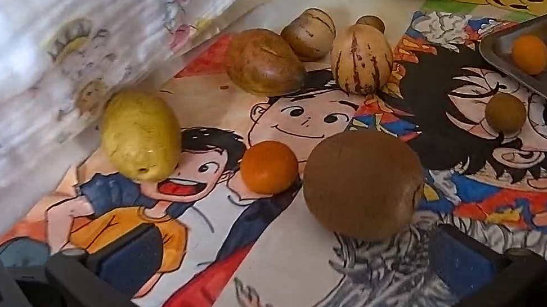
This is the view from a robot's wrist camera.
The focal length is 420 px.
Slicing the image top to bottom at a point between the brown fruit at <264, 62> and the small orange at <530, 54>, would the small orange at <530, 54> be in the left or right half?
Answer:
Right.
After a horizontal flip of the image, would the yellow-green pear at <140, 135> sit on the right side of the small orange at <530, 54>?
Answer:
Yes.
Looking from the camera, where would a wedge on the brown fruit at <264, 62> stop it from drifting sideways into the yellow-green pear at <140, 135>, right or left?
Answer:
Left.
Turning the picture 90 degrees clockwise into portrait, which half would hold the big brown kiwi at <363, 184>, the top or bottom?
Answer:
Bottom.
